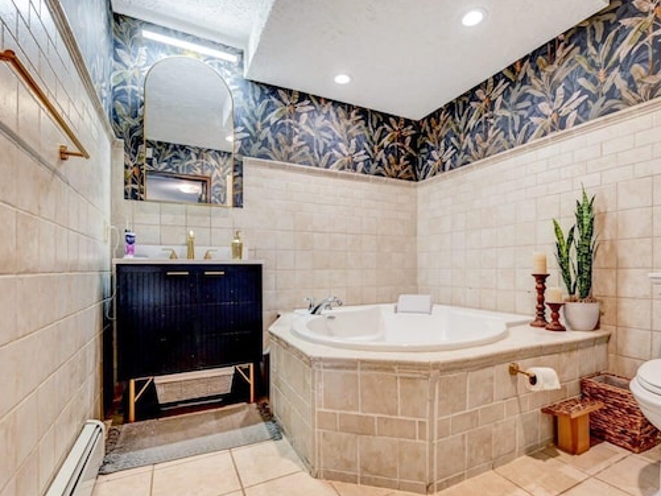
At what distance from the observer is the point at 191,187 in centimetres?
264

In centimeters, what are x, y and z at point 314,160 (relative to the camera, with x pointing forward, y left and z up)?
(306, 12, 77)

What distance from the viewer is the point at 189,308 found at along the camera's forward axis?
2208 mm

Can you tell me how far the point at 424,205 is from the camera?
3415 millimetres

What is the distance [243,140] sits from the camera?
281 cm

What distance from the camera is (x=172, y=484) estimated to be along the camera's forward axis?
1.53 metres

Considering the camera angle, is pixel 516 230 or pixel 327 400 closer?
pixel 327 400

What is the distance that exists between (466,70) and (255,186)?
1.89m

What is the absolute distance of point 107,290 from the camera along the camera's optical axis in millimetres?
2229

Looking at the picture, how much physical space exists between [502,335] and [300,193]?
6.33ft

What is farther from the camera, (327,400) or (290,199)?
(290,199)

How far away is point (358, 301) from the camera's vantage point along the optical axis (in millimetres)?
3149

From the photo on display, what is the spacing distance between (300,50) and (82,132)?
1.51 metres

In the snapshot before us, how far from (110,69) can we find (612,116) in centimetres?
318

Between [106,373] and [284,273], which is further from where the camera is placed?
[284,273]

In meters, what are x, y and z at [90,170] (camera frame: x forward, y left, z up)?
(1.76, 1.15, 0.37)

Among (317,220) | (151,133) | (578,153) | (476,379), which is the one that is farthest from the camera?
(317,220)

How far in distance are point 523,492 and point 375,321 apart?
5.01 feet

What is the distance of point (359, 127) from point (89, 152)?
2204 millimetres

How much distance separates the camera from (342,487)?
144 centimetres

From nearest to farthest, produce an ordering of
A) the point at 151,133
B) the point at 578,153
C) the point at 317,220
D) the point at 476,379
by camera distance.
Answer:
the point at 476,379, the point at 578,153, the point at 151,133, the point at 317,220

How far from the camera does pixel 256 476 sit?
1552 millimetres

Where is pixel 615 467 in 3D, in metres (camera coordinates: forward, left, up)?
(1.48, -1.31, -1.01)
